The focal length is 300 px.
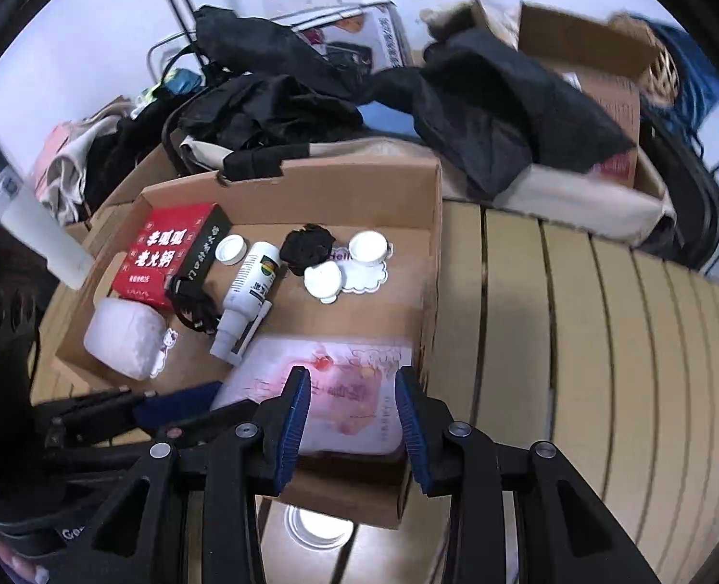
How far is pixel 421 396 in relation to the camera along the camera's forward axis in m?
0.093

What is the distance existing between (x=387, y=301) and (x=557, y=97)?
22.3 cm

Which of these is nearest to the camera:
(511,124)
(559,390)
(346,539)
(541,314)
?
(346,539)

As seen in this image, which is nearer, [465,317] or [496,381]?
[496,381]

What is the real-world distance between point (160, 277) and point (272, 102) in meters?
0.262

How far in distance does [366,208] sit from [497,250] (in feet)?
0.373

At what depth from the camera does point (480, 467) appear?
5.8 centimetres

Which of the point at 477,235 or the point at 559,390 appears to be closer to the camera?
the point at 559,390

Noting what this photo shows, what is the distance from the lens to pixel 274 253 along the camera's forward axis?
0.219 metres

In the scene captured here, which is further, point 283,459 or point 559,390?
point 559,390

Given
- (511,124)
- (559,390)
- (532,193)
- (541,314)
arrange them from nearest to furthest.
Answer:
(559,390) < (541,314) < (511,124) < (532,193)

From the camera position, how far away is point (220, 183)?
232 mm

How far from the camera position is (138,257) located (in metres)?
0.238

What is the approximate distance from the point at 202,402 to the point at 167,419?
0.024 meters

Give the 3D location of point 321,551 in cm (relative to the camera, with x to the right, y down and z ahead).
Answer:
(-2.2, 16.1, 13.0)

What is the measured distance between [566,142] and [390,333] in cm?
23.0

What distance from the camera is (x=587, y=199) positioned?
0.772ft

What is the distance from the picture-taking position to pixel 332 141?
0.393 meters

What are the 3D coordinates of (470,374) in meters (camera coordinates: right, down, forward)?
(0.073, 0.054, 0.180)

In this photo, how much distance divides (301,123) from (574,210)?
35.8 cm

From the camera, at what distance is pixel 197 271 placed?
236mm

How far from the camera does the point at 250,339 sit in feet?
0.680

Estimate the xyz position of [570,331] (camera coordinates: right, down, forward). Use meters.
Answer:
(0.161, 0.029, 0.182)
